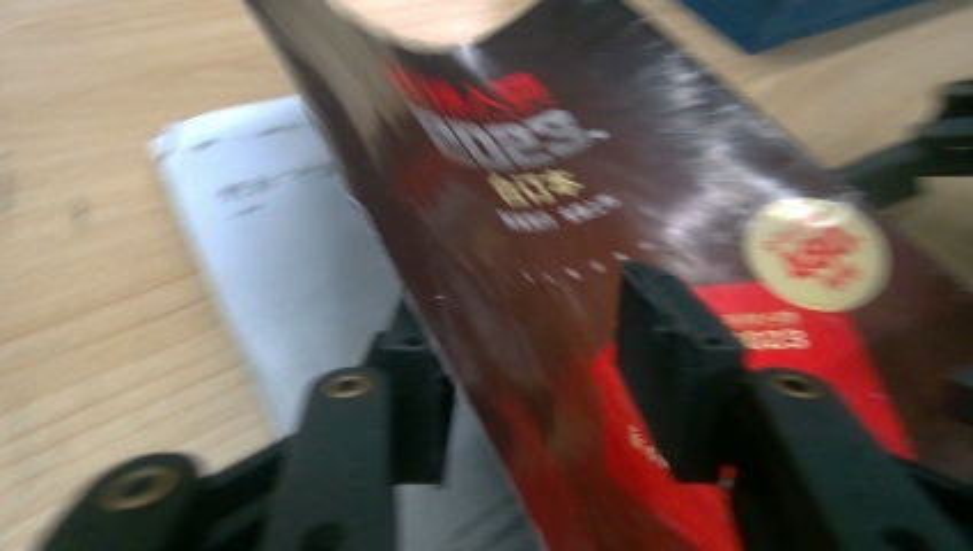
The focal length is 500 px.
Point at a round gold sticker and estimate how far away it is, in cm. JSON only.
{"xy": [815, 246], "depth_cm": 18.5}
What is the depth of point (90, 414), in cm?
13.6
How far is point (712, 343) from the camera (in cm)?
7.3
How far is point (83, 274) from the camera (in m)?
0.158
